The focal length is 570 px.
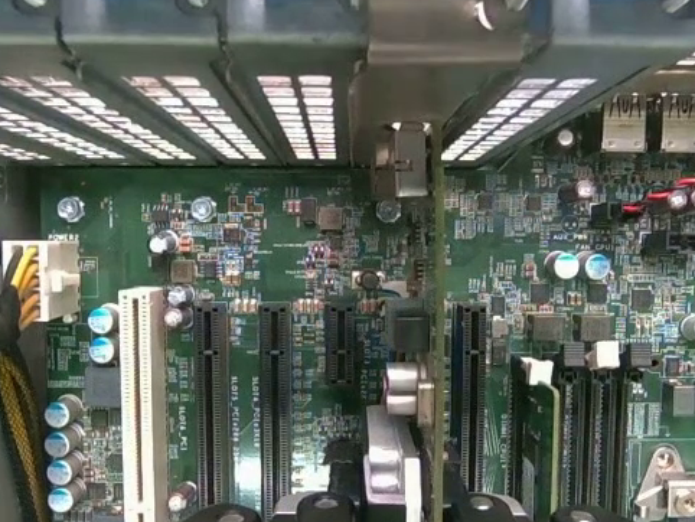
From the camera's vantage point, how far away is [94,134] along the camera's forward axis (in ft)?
0.429

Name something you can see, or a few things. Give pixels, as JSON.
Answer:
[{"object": "gpu", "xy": [436, 362]}]

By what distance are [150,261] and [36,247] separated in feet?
0.109

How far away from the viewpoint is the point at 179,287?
17.5 centimetres

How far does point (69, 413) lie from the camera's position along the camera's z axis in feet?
0.579

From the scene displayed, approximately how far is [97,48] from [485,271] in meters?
0.135

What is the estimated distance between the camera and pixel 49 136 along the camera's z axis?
0.435 feet

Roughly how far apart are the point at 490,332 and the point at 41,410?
0.145m

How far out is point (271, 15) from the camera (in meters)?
0.072

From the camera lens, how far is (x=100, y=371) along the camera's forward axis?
17.7 centimetres

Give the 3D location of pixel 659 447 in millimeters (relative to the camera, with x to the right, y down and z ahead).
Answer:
(104, 62, 183)

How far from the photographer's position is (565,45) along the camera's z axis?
0.241 feet

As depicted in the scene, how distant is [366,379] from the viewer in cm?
18.3

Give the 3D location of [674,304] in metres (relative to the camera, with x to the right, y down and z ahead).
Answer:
(0.107, 0.014, 0.183)

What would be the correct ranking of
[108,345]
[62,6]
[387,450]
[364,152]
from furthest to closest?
[108,345] → [364,152] → [387,450] → [62,6]

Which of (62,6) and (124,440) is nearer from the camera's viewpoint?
(62,6)

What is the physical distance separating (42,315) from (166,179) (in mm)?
54

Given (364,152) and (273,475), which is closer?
(364,152)
